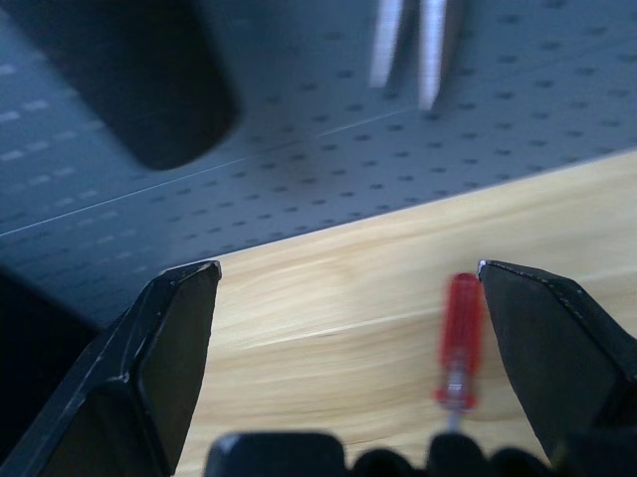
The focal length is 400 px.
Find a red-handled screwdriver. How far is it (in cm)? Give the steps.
Position in the image: (463, 325)
Edges: (441, 350), (480, 354)
Size in pixels = sqrt((480 - 441)**2 + (354 - 350)**2) = 39 px
Physical size ~ 2.3 cm
Distance from the camera = focal length * physical size / size in pixels = 400 * 2.3 / 39 = 23.6 cm
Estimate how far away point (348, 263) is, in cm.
31.7
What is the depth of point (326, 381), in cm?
26.4
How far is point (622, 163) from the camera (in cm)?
28.4
